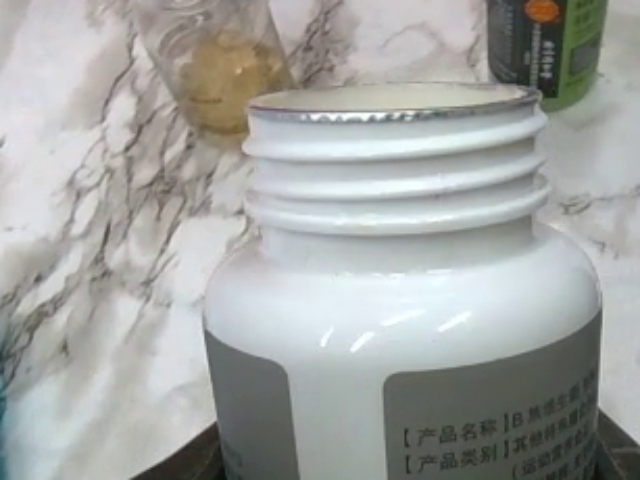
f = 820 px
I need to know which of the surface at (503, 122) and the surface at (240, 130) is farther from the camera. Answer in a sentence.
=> My answer is the surface at (240, 130).
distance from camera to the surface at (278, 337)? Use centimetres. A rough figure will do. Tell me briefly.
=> 9 centimetres, roughly.
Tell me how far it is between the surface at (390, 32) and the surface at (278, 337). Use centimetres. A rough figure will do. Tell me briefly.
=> About 33 centimetres.
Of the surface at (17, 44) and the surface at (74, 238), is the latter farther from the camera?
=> Nope
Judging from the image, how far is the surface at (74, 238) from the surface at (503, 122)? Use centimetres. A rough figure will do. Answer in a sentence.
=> That's roughly 31 centimetres.
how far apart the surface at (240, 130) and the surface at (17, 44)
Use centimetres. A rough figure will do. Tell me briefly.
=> Close to 14 centimetres.
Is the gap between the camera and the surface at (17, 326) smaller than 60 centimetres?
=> Yep
